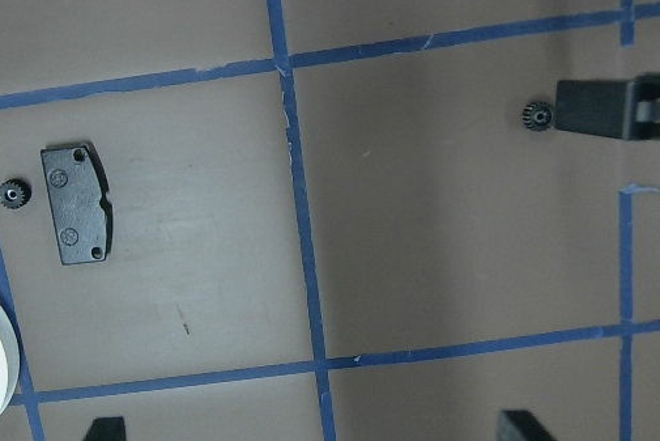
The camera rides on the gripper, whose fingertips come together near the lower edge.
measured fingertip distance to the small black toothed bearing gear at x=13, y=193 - 0.364 m
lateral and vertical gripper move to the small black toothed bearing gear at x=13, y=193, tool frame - left by 0.200 m; up by 0.036 m
